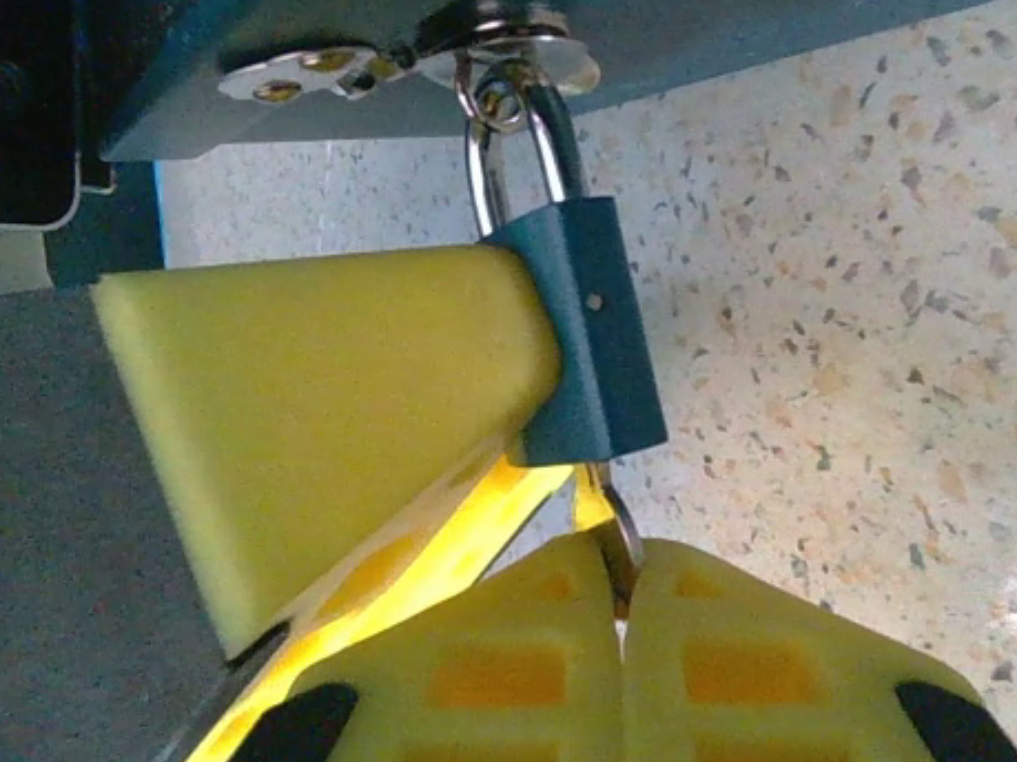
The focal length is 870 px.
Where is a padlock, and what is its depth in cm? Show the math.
Pixel: (590, 337)
Opposite edges: (531, 63), (591, 461)
Apparent size = sqrt((591 - 531)^2 + (461 - 63)^2) = 402 px
Physical size: about 4.0 cm
Distance from the camera = focal length * physical size / apparent size = 870 * 4.0 / 402 = 8.7 cm
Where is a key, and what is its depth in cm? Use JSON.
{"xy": [619, 532], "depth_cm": 8.8}
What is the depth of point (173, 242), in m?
0.52
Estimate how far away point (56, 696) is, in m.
0.07
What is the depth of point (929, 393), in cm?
10.4
